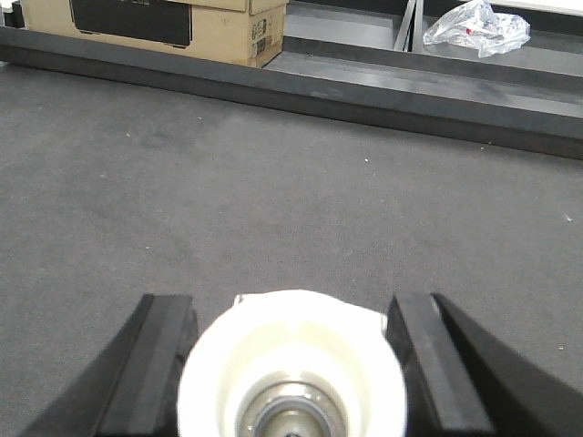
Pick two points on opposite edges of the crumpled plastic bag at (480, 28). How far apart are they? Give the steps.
Actual size ≈ 28.4 cm
Edge pixels: (438, 19), (529, 39)
Apparent size = √((529 - 438)² + (39 - 19)²) = 93 px
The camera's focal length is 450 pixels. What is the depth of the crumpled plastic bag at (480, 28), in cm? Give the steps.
Depth = focal length × actual size / apparent size = 450 × 28.4 / 93 = 137.4 cm
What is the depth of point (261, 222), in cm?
63.3
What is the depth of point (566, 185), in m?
0.74
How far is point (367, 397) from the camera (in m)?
0.09
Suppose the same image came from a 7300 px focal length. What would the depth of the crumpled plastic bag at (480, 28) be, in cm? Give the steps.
Depth = focal length × actual size / apparent size = 7300 × 28.4 / 93 = 2229.2 cm
